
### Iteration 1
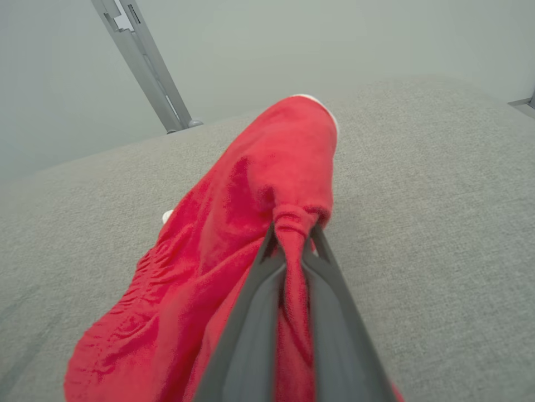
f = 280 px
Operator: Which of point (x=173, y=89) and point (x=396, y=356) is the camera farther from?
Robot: point (x=173, y=89)

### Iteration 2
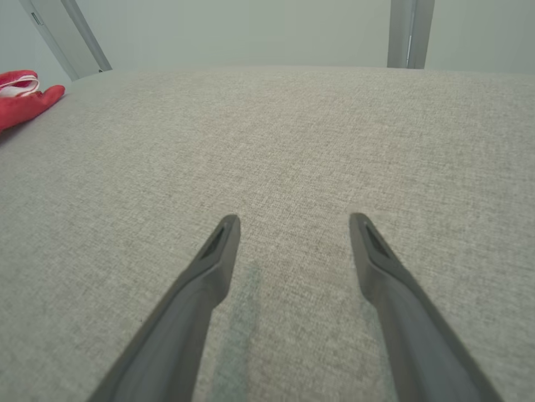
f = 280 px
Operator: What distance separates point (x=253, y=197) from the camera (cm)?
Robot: roughly 15.1 cm
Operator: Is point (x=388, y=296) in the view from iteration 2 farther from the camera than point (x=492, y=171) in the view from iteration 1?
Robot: no
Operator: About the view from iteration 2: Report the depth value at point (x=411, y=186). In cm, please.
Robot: roughly 13.2 cm

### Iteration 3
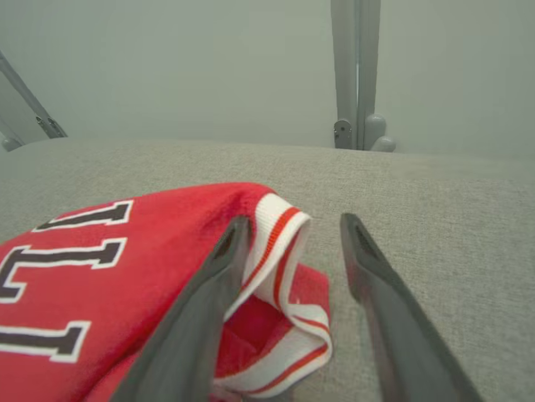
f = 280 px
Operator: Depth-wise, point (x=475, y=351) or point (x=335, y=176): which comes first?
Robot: point (x=475, y=351)
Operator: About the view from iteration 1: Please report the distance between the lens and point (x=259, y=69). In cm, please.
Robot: roughly 62.7 cm
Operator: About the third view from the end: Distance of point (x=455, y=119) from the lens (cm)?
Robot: roughly 26.6 cm
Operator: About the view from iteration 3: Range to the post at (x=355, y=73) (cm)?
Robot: roughly 46.4 cm
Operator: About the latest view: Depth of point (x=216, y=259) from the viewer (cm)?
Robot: roughly 8.6 cm
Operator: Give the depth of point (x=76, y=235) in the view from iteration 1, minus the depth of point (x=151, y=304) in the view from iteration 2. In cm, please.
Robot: 14.7 cm
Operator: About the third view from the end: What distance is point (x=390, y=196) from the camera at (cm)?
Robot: roughly 21.2 cm
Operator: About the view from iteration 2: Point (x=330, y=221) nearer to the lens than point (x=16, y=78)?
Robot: yes
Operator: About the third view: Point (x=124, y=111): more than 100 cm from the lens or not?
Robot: no
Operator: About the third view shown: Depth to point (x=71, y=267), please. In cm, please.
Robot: roughly 11.2 cm
